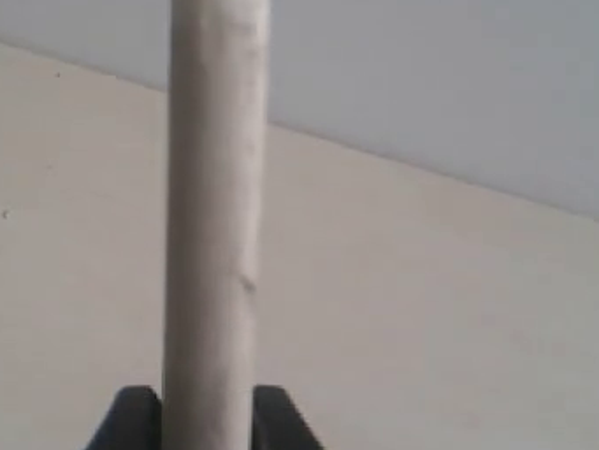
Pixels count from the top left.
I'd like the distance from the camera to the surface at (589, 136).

17.4 inches

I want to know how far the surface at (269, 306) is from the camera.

13.9 inches

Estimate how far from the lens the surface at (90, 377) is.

11.7 inches

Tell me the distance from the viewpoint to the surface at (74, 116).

15.9 inches

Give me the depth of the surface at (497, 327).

15.3 inches

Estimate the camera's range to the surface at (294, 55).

16.6 inches

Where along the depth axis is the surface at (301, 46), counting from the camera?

16.4 inches

